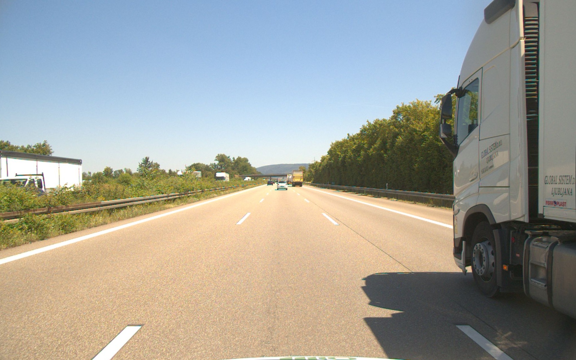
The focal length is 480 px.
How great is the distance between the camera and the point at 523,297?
18.4ft

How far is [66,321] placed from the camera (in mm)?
5209

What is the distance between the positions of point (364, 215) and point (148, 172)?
14065 mm

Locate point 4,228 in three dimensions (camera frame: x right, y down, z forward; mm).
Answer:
(-6484, 1105, 10904)

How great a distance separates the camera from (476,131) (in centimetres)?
635

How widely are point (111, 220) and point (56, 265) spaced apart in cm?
922

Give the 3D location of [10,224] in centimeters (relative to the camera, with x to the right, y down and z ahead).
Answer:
(-646, 103, 1110)

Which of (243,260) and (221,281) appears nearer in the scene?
(221,281)

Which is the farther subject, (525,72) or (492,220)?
(492,220)

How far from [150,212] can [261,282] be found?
16.1 metres

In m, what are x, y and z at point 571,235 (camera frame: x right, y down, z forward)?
(2.76, 0.55, 4.80)

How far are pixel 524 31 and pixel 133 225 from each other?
538 inches

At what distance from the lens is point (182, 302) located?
611 cm

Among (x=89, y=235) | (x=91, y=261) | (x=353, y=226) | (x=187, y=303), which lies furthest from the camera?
(x=353, y=226)

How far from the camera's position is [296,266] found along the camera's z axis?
874cm

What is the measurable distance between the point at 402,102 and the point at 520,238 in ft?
161

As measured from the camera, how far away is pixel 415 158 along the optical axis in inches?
1769

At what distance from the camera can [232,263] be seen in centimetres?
892

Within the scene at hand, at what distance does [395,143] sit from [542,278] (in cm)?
4565

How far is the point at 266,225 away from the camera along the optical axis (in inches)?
653

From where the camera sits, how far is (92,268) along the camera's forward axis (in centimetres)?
835

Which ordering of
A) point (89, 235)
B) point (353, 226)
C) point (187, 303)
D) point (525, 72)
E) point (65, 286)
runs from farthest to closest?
point (353, 226), point (89, 235), point (65, 286), point (187, 303), point (525, 72)

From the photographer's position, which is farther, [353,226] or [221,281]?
[353,226]
